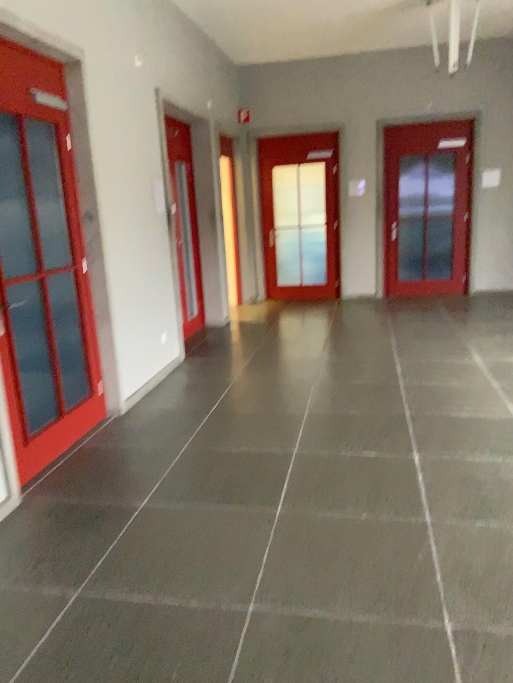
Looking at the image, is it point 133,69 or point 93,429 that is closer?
point 93,429

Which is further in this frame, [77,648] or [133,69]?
[133,69]

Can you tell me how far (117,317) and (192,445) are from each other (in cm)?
121

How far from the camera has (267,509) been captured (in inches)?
107

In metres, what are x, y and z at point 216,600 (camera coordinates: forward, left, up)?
(2.11, 0.15, -1.00)

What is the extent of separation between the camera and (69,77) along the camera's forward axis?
3488mm

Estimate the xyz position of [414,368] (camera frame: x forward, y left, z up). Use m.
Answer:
(4.92, -1.38, -0.30)

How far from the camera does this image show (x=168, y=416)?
13.4 ft

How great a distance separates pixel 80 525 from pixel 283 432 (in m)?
1.45

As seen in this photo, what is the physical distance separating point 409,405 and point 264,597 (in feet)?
7.46

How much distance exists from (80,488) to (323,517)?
1.32 meters

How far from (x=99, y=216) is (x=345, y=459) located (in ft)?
7.42

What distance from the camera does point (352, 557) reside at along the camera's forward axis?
2.33 meters

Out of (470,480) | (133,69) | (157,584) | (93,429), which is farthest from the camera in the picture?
(133,69)

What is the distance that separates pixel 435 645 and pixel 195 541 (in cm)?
107

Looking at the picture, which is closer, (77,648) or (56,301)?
(77,648)

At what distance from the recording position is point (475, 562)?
2262 mm

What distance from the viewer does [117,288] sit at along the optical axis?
4.19 m

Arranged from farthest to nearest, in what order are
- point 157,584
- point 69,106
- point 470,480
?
point 69,106 > point 470,480 > point 157,584

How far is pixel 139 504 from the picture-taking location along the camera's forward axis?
284 cm

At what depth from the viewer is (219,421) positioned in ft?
12.8

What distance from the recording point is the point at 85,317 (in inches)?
150

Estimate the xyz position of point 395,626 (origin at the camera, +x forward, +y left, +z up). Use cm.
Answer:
(194, -48, -101)
